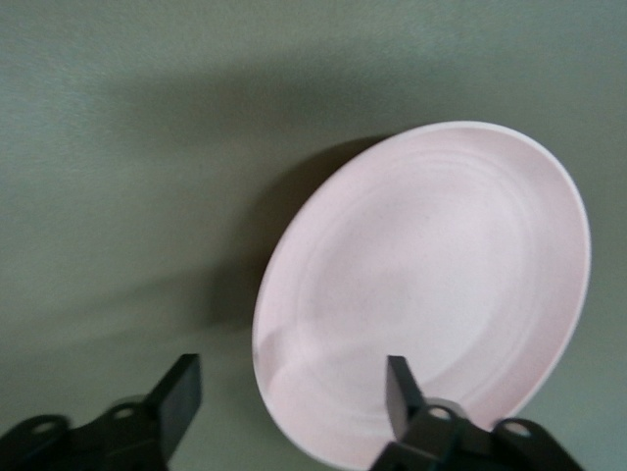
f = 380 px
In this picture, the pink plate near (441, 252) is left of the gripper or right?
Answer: right
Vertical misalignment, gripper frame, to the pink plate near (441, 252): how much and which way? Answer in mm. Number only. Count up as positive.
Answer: 50
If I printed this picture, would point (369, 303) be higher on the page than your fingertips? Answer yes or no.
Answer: yes
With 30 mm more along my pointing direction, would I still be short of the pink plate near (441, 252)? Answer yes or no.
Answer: yes
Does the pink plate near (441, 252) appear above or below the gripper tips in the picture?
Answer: above
